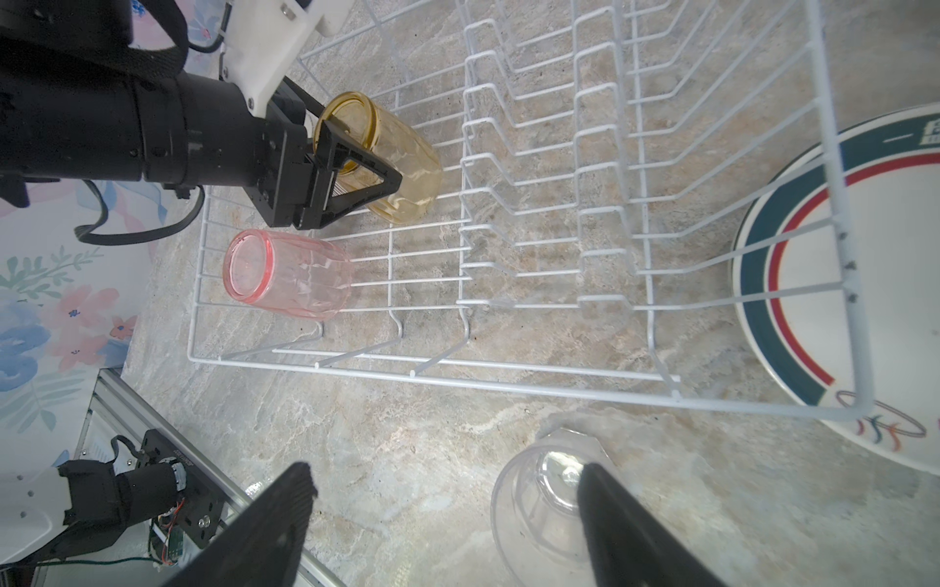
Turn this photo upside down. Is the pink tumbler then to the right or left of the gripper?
right
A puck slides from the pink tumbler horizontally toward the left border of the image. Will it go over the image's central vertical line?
no
